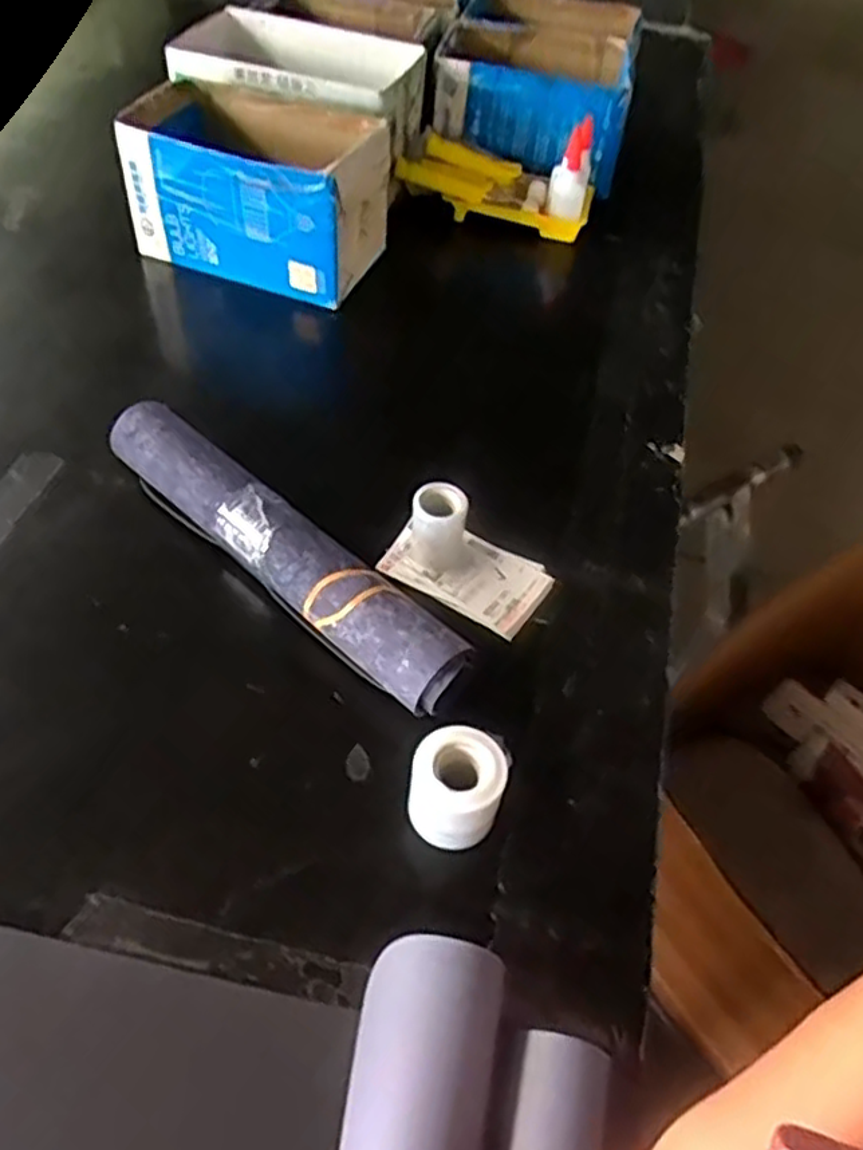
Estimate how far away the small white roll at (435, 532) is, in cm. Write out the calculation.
Endpoints: (444, 482), (431, 569)
Physical size ≈ 7.9 cm
Apparent size = √((444 - 431)² + (569 - 482)²) = 88 px
Focal length ≈ 830 px
Distance from the camera = focal length · physical size / apparent size = 830 · 7.9 / 88 = 74.5 cm
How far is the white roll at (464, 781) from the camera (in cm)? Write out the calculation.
Endpoints: (456, 725), (456, 852)
Physical size ≈ 8.8 cm
Apparent size = 852 - 725 = 127 px
Distance from the camera = focal length · physical size / apparent size = 830 · 8.8 / 127 = 57.5 cm
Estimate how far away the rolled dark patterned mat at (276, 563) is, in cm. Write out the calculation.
Endpoints: (112, 424), (450, 686)
Physical size ≈ 36.2 cm
Apparent size = √((450 - 112)² + (686 - 424)²) = 428 px
Distance from the camera = focal length · physical size / apparent size = 830 · 36.2 / 428 = 70.2 cm
